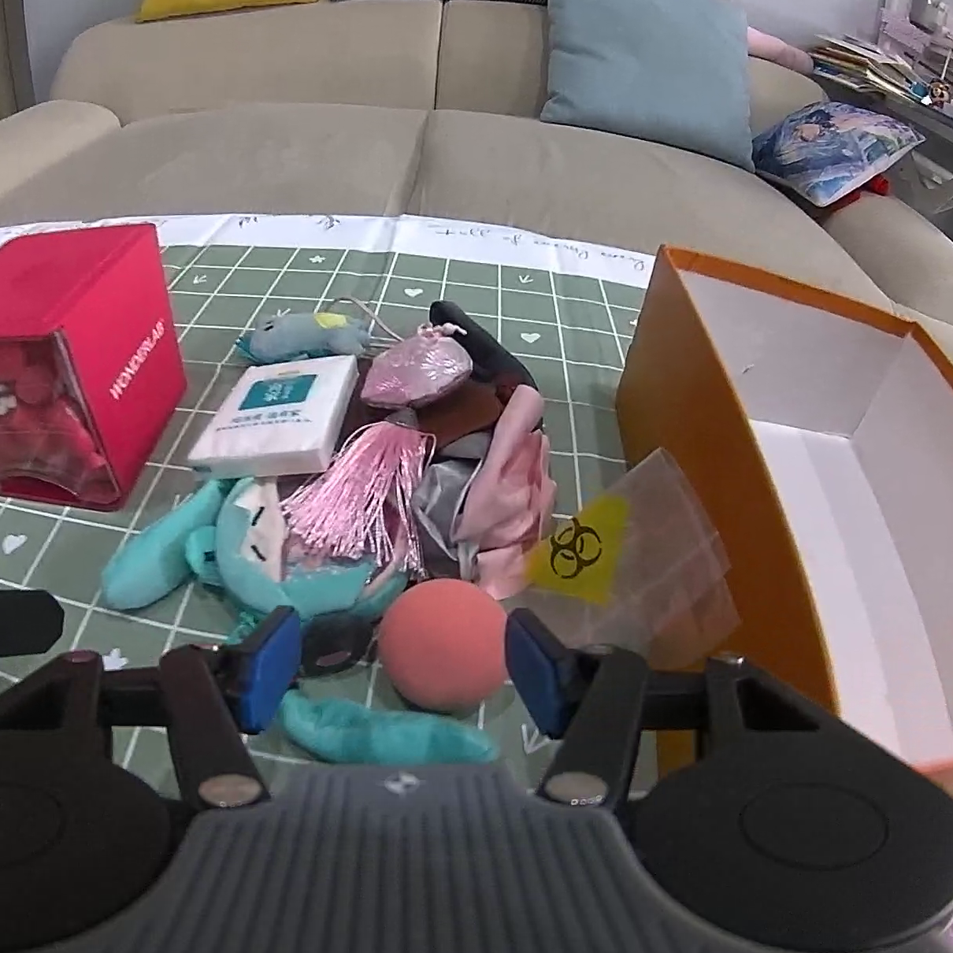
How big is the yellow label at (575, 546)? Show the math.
True size: about 4.3 cm
Opposite edges: (563, 596), (587, 503)
Apparent size = sqrt((587 - 563)^2 + (596 - 503)^2) = 96 px
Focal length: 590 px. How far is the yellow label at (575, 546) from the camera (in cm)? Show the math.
Depth = focal length * true size / apparent size = 590 * 4.3 / 96 = 26.4 cm
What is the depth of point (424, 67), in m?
1.034
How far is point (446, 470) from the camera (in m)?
0.281
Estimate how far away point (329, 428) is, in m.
0.285
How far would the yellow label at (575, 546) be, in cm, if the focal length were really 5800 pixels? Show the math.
Depth = focal length * true size / apparent size = 5800 * 4.3 / 96 = 259.8 cm
